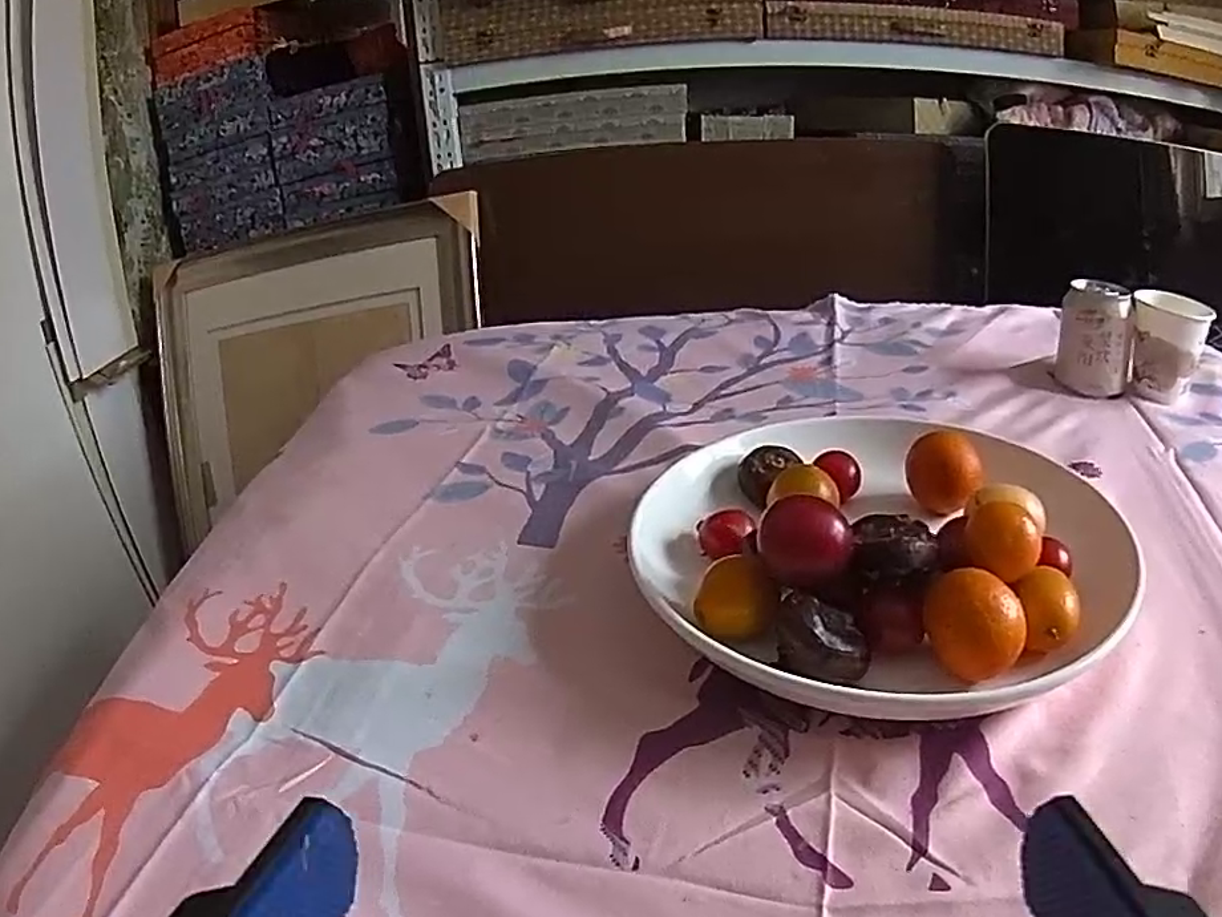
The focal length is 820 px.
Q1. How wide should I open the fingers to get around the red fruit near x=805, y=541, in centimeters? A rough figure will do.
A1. In reality, the red fruit near x=805, y=541 is 4 centimeters wide.

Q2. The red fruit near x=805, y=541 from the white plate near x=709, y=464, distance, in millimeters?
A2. The direct distance between the red fruit near x=805, y=541 and the white plate near x=709, y=464 works out to 144 millimeters.

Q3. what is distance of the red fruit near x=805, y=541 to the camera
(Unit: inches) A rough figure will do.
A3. The red fruit near x=805, y=541 lies at roughly 13 inches from the camera.

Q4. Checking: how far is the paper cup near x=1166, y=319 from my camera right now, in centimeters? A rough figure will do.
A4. The paper cup near x=1166, y=319 sits 56 centimeters from the camera.

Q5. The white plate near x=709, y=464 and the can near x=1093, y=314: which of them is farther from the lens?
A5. As for the white plate near x=709, y=464 and the can near x=1093, y=314, the farther away is the can.

